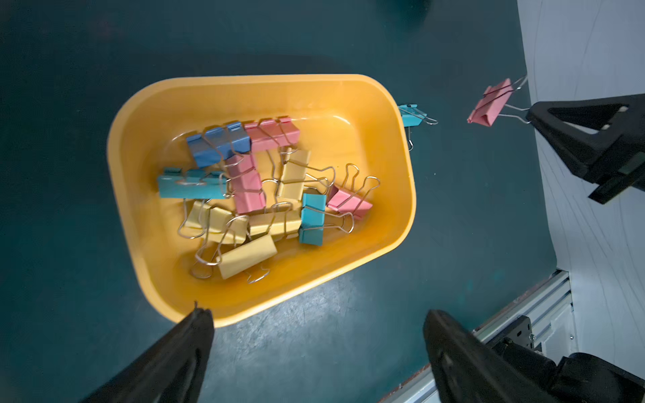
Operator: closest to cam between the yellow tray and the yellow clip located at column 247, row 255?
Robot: The yellow clip.
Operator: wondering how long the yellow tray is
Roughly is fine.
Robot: I make the yellow tray about 24 centimetres.
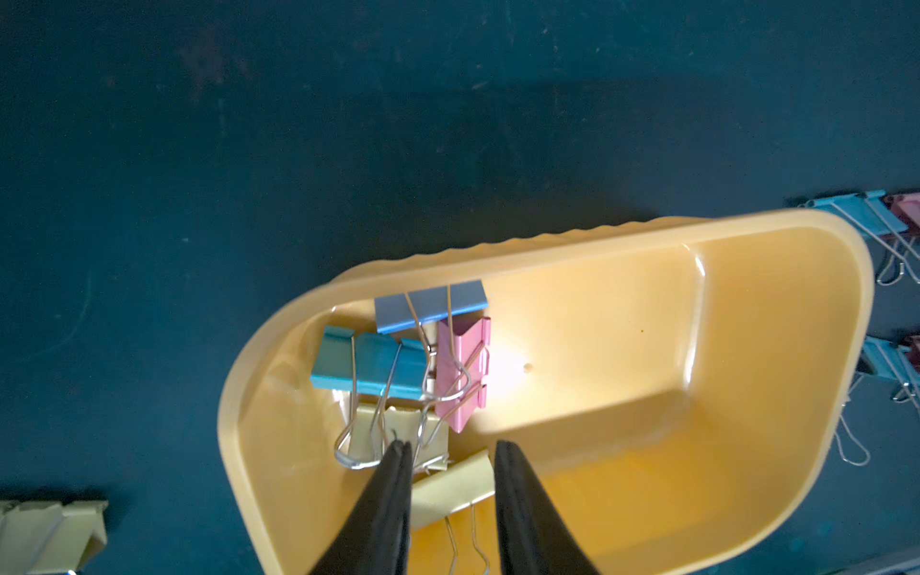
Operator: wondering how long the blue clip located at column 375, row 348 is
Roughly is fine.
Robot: I make the blue clip located at column 375, row 348 about 5 centimetres.
